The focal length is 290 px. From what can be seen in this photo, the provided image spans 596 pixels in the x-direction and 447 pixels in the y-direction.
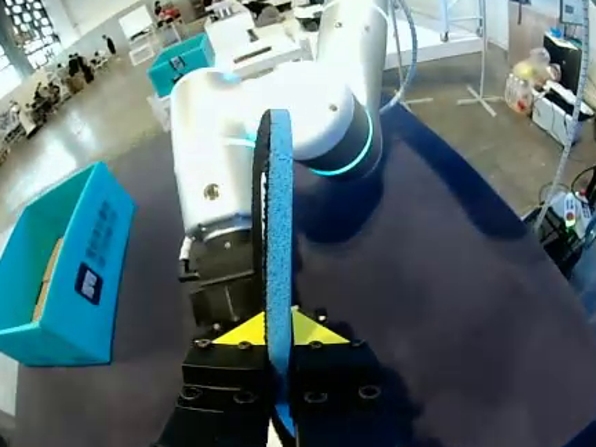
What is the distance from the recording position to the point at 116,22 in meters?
5.06

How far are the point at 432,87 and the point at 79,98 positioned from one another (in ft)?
24.70

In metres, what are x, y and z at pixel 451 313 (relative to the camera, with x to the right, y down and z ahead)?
(0.181, 0.108, 0.298)

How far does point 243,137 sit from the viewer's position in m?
0.28

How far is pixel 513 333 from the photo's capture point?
255 millimetres

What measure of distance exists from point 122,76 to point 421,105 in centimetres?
619.4

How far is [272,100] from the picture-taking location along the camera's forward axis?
0.26m

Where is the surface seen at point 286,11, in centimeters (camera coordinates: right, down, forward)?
(-15.3, -358.8, 401.8)

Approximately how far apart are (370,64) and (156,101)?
1.19 meters

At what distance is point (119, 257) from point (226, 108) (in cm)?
37.1

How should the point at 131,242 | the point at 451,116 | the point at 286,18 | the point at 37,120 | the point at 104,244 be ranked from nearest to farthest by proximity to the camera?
the point at 104,244
the point at 131,242
the point at 451,116
the point at 286,18
the point at 37,120

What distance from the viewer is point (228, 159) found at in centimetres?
26.4

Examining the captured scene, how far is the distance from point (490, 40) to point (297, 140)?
3739 mm

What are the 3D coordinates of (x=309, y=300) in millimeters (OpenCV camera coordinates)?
(15, 96, 359)

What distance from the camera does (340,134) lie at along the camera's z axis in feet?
0.83

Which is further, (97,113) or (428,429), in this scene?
(97,113)

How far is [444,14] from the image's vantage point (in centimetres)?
205.2

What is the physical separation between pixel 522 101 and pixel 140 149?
2.36 metres

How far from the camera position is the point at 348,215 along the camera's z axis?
1.406 feet

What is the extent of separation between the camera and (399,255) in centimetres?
36.5

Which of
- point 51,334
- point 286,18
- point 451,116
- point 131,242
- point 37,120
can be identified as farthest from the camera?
point 37,120

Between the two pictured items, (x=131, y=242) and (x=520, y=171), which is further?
(x=520, y=171)
